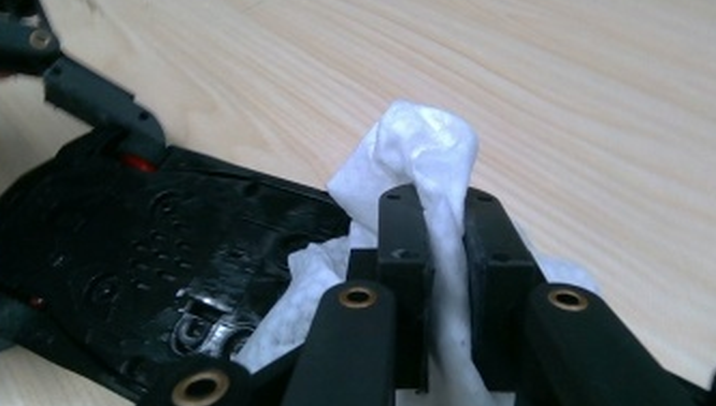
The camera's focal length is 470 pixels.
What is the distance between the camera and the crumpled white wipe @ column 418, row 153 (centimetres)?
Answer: 8.8
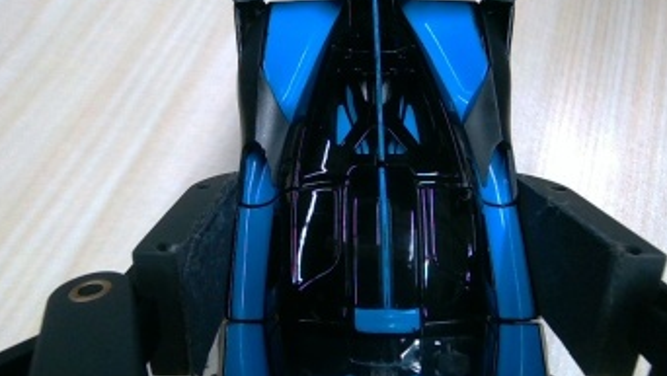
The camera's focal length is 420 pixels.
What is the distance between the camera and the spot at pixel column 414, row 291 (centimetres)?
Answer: 7.9
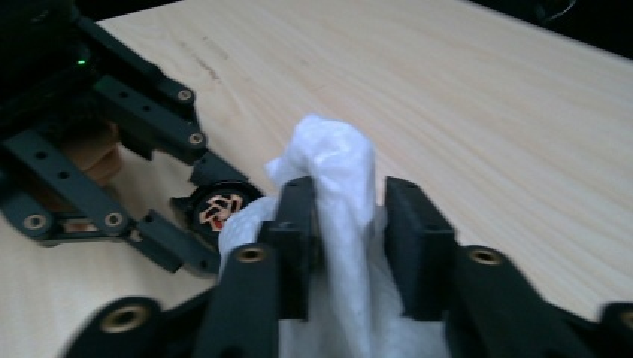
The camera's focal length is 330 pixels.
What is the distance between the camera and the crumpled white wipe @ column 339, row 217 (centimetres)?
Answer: 8.3
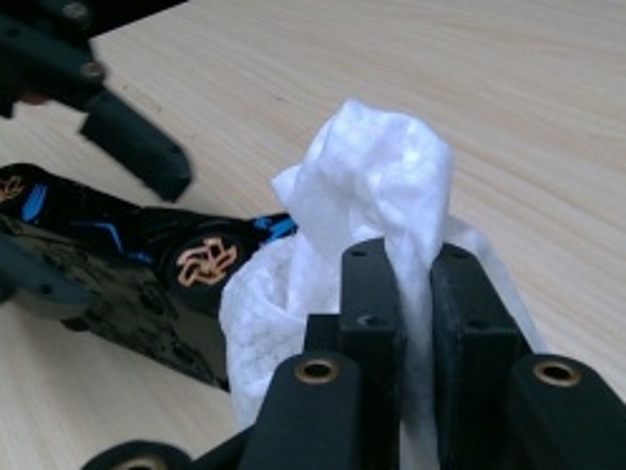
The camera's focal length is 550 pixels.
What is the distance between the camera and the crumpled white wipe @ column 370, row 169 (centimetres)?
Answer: 11.0
